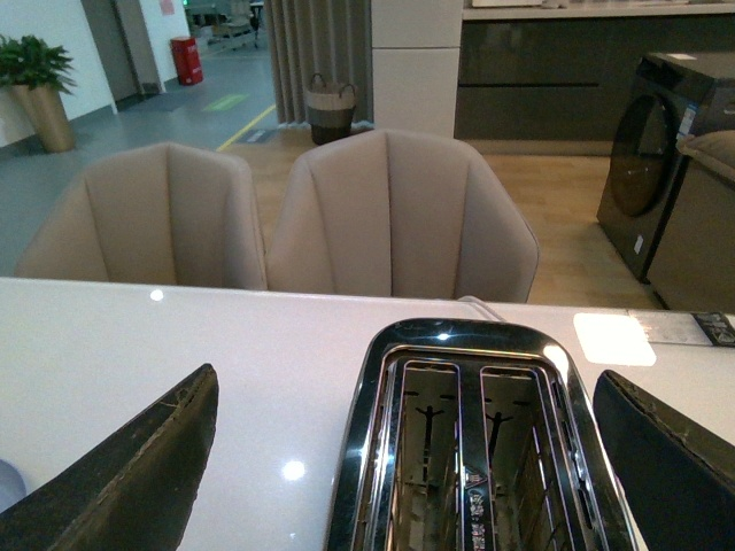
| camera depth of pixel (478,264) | 87.8cm |
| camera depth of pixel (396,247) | 91.9cm |
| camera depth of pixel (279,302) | 72.7cm |
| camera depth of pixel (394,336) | 34.8cm |
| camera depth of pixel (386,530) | 22.9cm |
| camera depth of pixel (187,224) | 87.8cm |
